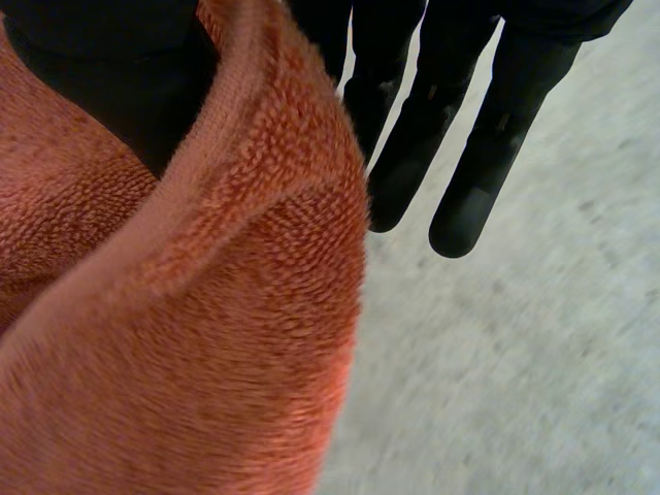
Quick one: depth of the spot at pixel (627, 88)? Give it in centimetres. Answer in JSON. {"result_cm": 64.2}
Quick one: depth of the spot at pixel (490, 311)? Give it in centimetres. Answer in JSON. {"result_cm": 53.7}
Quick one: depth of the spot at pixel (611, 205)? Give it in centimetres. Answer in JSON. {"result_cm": 58.9}
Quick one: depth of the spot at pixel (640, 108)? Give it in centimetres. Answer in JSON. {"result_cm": 63.4}
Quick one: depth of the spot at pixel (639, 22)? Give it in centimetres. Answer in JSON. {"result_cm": 67.6}
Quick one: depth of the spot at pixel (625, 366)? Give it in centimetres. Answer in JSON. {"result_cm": 53.4}
